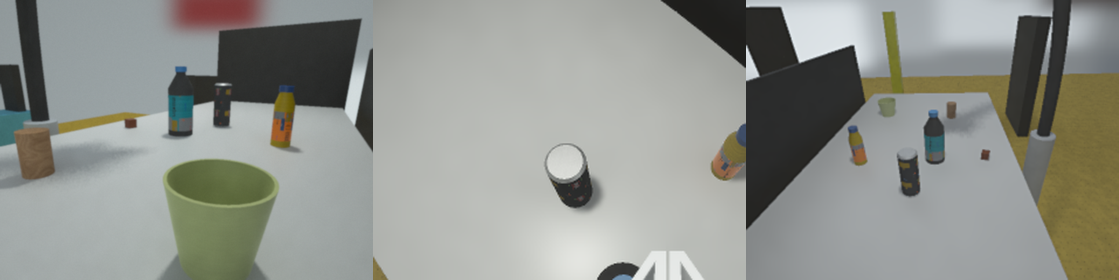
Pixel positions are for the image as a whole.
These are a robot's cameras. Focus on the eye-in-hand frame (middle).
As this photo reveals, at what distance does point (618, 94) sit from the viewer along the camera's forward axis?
0.672 metres

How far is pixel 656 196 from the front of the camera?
59.1 cm

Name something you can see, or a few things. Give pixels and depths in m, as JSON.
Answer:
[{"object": "can", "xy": [569, 174], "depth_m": 0.484}]

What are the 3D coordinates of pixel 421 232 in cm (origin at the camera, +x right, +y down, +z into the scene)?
(-23.4, 14.4, 62.4)

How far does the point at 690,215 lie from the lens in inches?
22.49

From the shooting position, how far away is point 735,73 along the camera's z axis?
66.1cm

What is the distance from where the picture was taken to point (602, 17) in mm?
747

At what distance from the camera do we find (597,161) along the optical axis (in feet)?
2.059

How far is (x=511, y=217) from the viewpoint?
61.2 centimetres

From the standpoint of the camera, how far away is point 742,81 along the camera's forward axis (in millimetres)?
653
